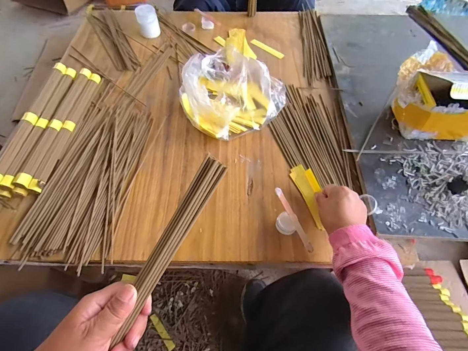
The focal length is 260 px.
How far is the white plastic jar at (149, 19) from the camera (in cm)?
73.8
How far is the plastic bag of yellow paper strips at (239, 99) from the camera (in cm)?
57.8
